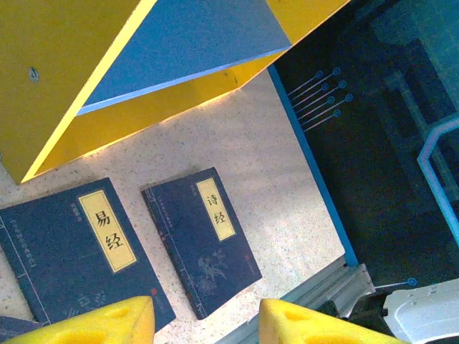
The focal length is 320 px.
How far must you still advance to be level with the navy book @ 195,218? 32.4 centimetres
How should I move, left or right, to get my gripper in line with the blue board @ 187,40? Left
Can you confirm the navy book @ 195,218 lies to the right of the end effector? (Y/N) N
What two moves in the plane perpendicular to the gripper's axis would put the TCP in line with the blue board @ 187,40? Left by 2.3 centimetres / up by 6.7 centimetres
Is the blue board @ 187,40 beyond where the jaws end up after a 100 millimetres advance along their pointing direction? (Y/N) Y
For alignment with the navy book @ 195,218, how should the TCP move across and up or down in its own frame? Left by 1.6 centimetres / down by 16.1 centimetres
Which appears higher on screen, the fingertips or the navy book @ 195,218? The navy book @ 195,218
